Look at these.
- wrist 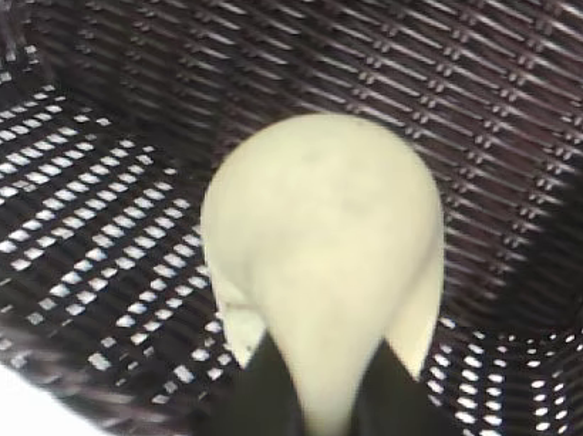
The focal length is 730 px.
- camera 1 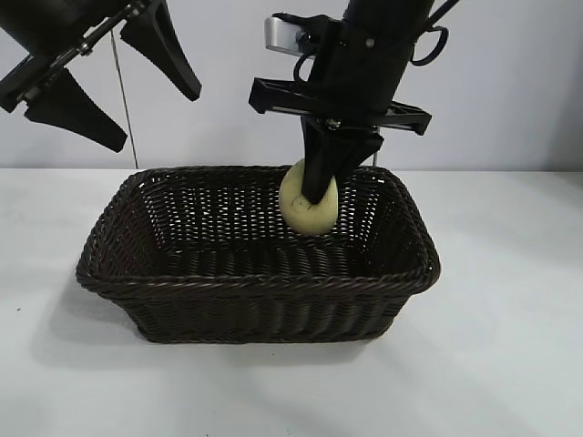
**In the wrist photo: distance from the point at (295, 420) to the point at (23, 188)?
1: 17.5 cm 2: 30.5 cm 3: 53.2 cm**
1

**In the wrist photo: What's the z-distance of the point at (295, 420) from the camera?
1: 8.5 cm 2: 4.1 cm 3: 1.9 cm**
1

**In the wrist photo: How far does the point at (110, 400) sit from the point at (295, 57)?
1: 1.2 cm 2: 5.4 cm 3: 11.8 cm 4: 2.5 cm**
3

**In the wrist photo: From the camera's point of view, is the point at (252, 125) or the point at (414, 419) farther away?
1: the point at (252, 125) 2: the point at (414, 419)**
1

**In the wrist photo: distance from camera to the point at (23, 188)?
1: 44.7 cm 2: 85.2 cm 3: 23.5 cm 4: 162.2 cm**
3

